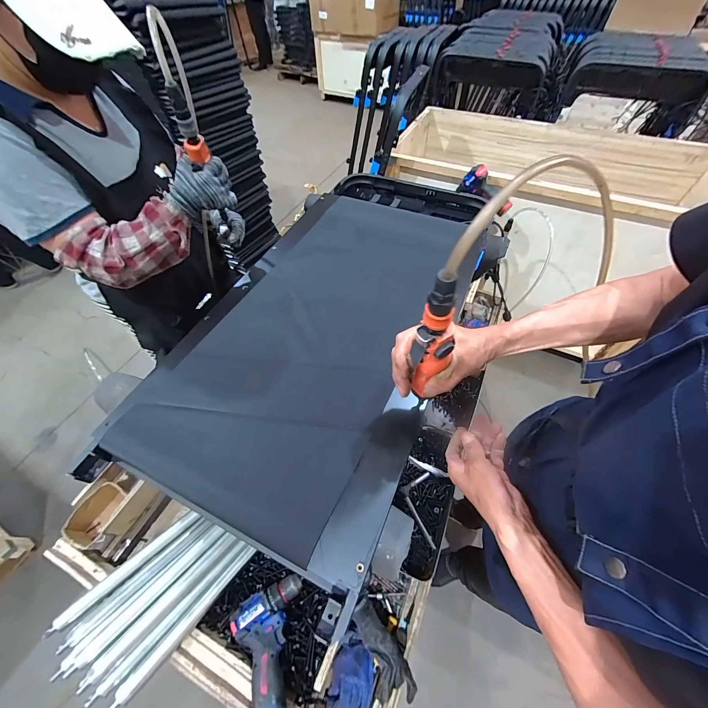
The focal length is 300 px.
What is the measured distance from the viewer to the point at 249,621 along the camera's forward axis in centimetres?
55.7

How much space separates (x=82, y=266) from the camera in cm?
56.5

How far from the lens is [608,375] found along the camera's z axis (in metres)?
0.28

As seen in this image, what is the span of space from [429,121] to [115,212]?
1.60 metres

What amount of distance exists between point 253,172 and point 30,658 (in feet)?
6.99

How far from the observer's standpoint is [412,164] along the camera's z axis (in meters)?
1.21

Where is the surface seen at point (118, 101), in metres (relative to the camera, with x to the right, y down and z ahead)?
(-0.482, -0.518, 0.618)

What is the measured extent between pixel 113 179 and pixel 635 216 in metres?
1.52

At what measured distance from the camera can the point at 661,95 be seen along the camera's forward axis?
4.135 ft

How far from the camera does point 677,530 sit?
0.673 feet

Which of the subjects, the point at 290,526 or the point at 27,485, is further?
the point at 27,485

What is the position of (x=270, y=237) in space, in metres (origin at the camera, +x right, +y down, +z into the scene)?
(-0.523, -0.728, 1.884)

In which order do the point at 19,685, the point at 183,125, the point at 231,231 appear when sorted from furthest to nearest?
the point at 19,685
the point at 231,231
the point at 183,125

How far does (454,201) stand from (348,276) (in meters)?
0.49

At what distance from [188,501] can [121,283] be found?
1.465 feet

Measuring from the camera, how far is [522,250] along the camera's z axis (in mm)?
1261

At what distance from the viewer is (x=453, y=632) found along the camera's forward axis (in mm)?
995

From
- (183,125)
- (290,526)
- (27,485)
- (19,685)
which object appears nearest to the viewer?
(290,526)

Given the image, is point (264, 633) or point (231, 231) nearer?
point (264, 633)

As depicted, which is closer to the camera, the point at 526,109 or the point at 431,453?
the point at 431,453

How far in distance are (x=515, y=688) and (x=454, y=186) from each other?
5.572ft

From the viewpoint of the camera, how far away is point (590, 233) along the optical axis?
1.16 meters

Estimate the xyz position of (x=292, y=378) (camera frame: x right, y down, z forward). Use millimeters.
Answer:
(-112, 45, 552)
